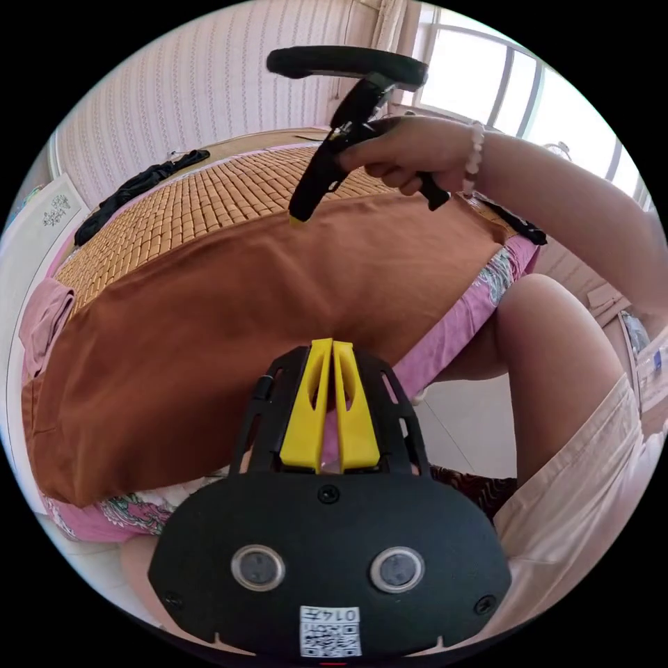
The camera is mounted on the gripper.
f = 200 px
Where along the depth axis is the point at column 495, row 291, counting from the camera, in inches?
12.6
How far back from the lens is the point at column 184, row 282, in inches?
8.3
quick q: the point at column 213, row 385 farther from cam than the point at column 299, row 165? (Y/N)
N
